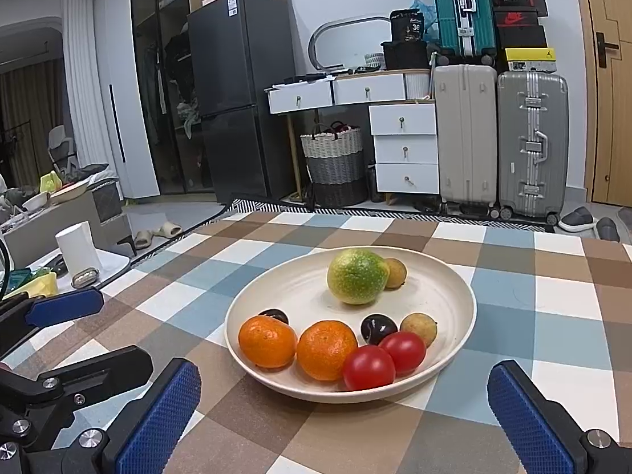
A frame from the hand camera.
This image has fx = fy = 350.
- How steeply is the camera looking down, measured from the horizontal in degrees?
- 22°
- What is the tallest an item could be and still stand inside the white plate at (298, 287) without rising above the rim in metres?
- 0.026 meters
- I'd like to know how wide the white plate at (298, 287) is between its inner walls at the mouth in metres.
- 0.189 meters
